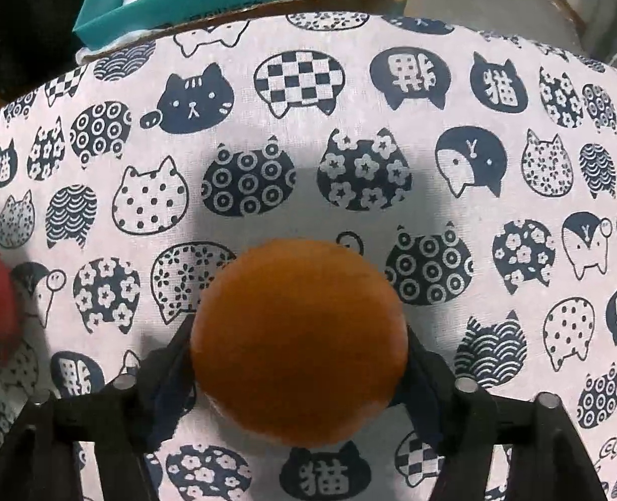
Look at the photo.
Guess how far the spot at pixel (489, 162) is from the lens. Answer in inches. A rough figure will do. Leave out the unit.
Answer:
5
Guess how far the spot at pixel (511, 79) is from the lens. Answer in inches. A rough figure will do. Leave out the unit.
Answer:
5
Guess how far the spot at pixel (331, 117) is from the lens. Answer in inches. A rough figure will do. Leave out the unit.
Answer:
5
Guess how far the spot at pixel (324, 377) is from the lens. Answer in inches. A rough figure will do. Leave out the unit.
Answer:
3
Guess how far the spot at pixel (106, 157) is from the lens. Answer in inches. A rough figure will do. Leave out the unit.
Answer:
5
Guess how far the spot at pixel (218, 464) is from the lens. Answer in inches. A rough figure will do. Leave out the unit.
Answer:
4
